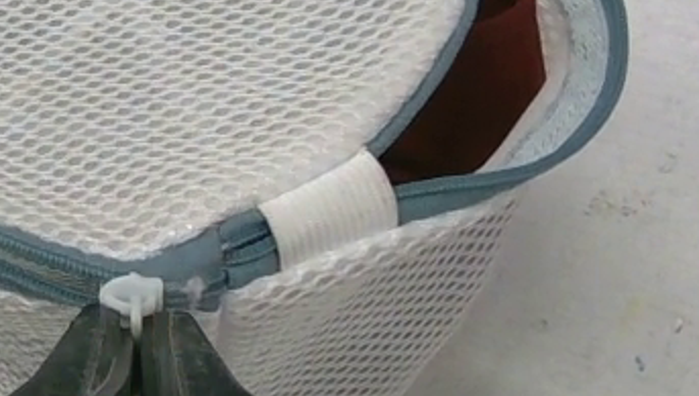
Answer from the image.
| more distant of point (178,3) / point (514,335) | point (514,335) |
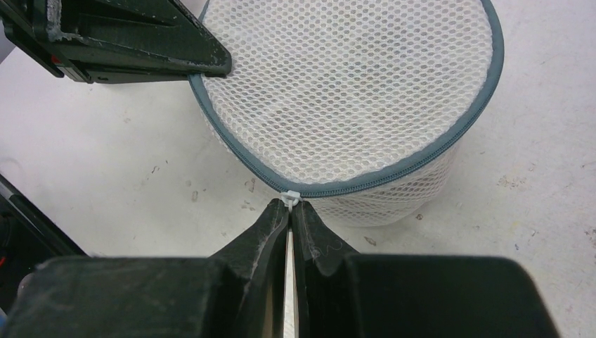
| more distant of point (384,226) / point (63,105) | point (63,105) |
